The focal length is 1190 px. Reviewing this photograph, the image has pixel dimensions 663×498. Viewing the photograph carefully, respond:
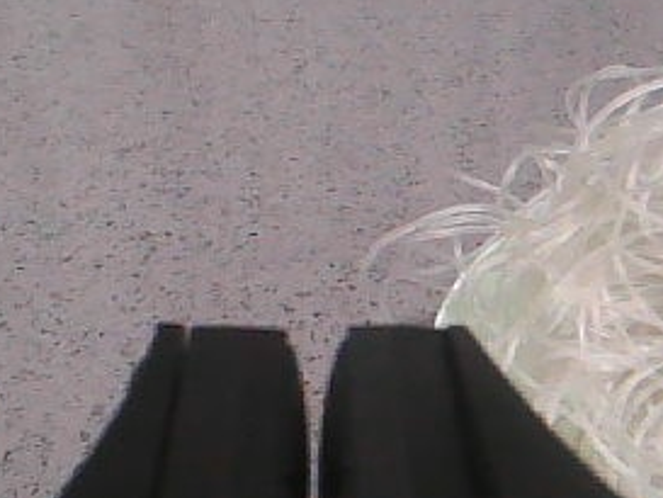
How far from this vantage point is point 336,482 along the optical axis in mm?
95

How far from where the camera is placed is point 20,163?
47.9cm

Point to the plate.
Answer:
(479, 312)

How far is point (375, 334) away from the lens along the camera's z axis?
0.372ft

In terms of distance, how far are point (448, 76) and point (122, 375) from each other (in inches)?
8.53

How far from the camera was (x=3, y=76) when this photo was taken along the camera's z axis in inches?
21.43

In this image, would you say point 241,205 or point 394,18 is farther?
point 394,18

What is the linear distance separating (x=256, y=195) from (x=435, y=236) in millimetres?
73

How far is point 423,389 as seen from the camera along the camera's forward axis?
0.104 meters

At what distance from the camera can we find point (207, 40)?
0.561 metres

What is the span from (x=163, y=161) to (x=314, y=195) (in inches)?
2.67

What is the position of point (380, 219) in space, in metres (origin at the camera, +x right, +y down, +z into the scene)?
(0.018, -0.011, 0.430)

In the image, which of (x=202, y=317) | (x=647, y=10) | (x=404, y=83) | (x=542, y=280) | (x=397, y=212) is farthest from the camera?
(x=647, y=10)

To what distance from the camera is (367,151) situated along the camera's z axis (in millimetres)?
469

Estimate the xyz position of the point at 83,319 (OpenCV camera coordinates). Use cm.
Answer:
(-8.1, 2.3, 39.5)

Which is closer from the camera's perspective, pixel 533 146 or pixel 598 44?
pixel 533 146

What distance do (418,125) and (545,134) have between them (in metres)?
0.051

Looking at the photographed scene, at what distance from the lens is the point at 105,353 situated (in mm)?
381
